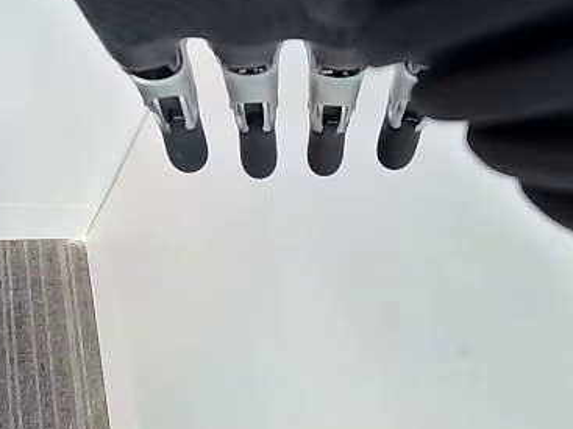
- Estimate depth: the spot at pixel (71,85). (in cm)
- 45.3 cm
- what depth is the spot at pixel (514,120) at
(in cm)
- 6.5 cm
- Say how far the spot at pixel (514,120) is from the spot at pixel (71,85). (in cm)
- 46.7 cm
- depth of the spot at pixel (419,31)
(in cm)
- 6.0 cm
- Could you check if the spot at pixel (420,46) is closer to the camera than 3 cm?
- nope
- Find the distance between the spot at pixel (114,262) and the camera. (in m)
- 0.584 m
